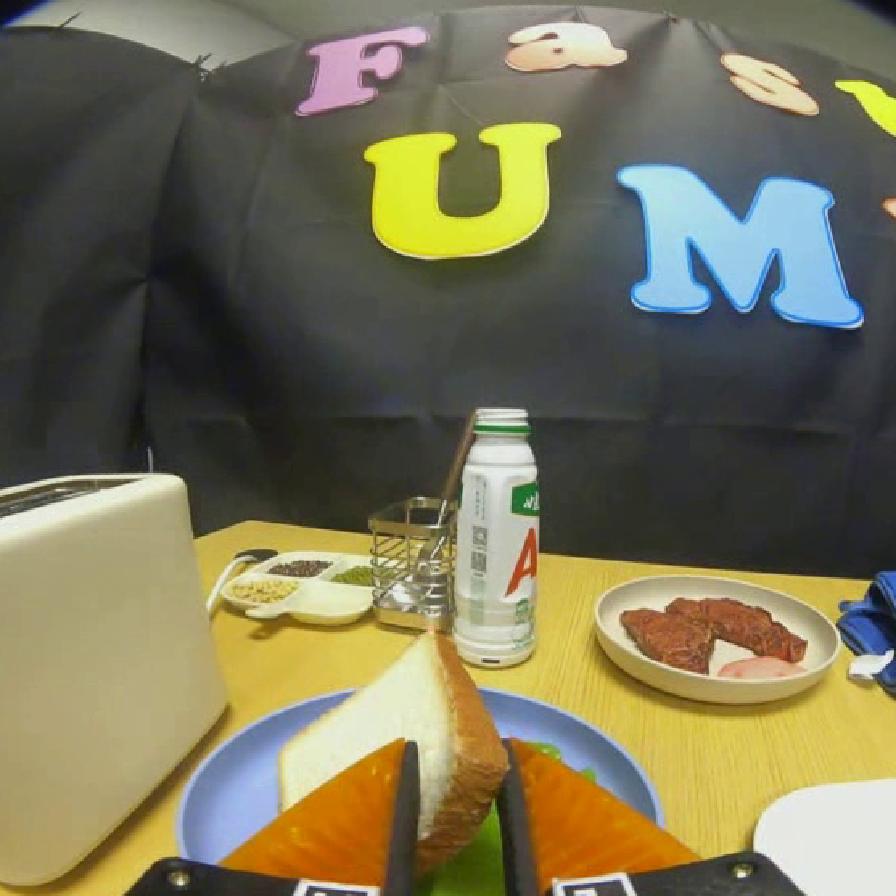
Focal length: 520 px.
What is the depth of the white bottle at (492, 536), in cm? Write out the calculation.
True span ≈ 5.6 cm
Opposite edges: (457, 536), (537, 538)
Apparent span = √((537 − 457)² + (538 − 536)²) = 80 px
Depth = focal length × true span / apparent span = 520 × 5.6 / 80 = 36.4 cm
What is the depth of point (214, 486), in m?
0.829
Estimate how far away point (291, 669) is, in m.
0.363
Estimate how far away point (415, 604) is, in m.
0.442
